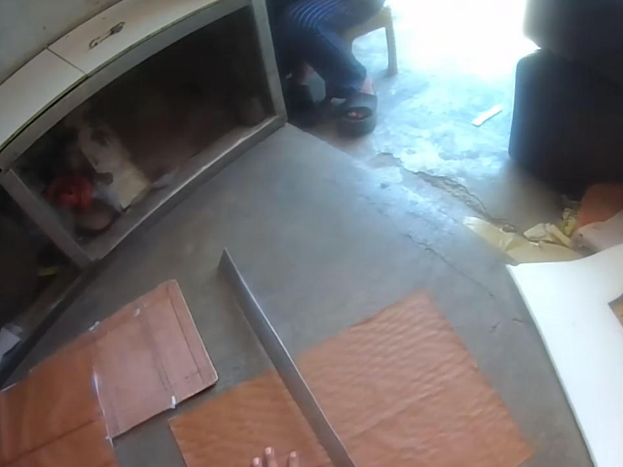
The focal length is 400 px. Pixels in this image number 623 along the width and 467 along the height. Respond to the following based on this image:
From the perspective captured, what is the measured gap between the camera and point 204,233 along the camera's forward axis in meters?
0.83

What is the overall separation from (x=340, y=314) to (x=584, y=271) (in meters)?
0.52

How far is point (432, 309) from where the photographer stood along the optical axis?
67.2 centimetres

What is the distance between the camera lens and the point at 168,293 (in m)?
0.75

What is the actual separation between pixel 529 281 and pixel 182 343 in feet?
2.18

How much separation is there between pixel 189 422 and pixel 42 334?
42.8cm

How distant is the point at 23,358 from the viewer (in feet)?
2.23

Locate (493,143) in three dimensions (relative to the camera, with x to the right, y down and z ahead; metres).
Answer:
(0.557, -0.299, 1.130)

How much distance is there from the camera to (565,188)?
0.92 metres

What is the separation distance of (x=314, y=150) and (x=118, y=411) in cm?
71.3

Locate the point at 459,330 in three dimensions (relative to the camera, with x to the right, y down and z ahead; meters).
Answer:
(0.257, 0.165, 0.643)

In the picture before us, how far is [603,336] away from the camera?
0.59m

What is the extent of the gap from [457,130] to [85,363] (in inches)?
46.58

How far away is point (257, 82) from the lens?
941 mm

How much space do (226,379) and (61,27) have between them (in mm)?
935

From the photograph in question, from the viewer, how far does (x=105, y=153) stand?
2.782ft

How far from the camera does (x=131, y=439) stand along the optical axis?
58.3 centimetres

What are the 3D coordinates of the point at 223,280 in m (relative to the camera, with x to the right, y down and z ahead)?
(-0.171, 0.087, 0.755)
